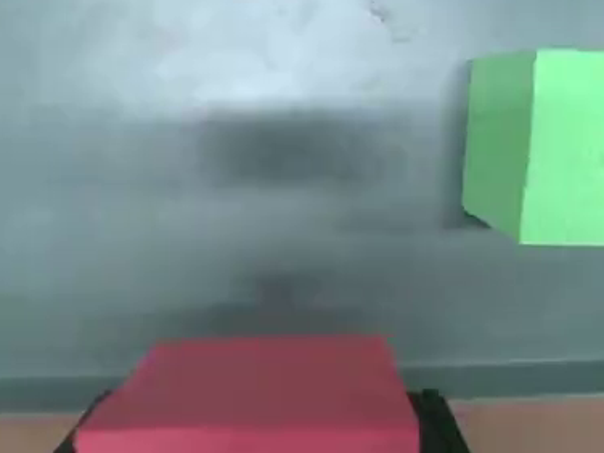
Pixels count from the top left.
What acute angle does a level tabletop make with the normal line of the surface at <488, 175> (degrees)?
About 1 degree.
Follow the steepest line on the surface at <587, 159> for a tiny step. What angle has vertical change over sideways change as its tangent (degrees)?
About 1 degree.
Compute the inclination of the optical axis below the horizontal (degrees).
About 78 degrees.
